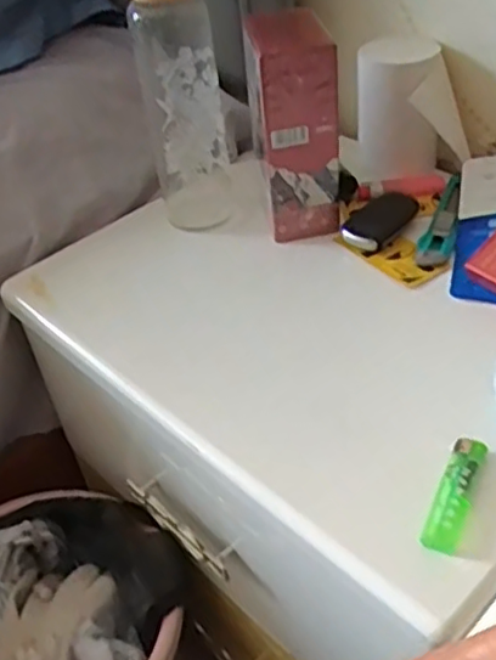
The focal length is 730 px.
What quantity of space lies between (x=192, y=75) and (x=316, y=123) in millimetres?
108

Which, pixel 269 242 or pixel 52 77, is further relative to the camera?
pixel 52 77

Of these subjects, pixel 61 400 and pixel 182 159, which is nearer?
pixel 182 159

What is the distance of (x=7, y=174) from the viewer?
674 millimetres

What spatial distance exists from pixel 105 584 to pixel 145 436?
180mm

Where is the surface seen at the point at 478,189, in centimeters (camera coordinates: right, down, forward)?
(20.8, -12.7, 65.4)

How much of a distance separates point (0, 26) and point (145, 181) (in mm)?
244

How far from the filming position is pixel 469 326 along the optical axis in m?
0.570

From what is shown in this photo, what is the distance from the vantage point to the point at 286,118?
1.914ft

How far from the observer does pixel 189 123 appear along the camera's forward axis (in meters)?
0.621

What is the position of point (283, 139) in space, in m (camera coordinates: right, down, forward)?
(0.029, -0.156, 0.596)

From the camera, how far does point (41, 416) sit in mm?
767

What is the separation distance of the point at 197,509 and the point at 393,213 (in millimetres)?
306

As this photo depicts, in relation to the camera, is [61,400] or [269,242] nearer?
[269,242]

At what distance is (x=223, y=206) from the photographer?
701 millimetres

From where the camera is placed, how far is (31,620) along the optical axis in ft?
2.205

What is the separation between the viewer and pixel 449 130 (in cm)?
68.6

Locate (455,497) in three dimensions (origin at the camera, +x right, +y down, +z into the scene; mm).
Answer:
(121, 98, 427)

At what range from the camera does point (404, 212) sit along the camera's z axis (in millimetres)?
646

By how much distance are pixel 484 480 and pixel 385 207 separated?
28.5 centimetres

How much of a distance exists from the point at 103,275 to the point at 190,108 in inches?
6.57
